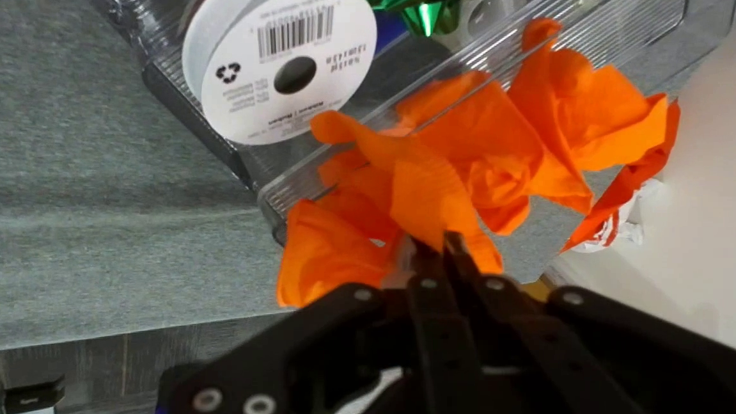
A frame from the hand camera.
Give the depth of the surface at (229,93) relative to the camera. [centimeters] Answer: That's 18.2cm.
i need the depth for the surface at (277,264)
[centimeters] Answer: It's about 37.3cm away.
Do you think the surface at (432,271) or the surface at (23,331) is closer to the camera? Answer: It looks like the surface at (432,271) is nearer.
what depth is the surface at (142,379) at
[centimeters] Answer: About 149.6cm.
